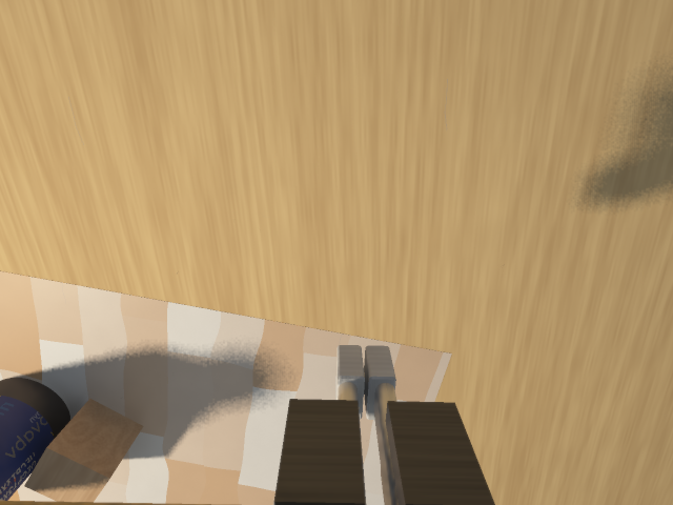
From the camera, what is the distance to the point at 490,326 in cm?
20.8

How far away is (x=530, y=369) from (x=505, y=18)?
17.6 cm

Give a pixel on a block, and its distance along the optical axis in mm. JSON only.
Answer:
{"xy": [84, 455], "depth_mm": 211}

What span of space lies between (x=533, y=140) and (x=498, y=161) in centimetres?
1.7

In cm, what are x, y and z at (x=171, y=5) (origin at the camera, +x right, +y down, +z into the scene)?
(-6.8, -10.1, 15.9)

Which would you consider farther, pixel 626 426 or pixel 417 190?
pixel 626 426

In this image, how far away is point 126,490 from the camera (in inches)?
10.44

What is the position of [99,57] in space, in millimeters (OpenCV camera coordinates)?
(-102, -84, 167)

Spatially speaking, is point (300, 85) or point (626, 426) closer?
point (300, 85)

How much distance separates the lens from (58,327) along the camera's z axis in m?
0.219

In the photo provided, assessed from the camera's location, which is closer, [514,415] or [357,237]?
[357,237]

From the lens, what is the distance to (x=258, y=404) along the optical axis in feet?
0.766

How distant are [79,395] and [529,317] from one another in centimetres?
26.6

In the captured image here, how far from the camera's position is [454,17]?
15.7cm

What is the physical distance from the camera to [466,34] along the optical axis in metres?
0.159

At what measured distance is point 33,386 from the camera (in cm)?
23.0

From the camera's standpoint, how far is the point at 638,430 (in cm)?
23.0

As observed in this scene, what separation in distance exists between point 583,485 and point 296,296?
223mm
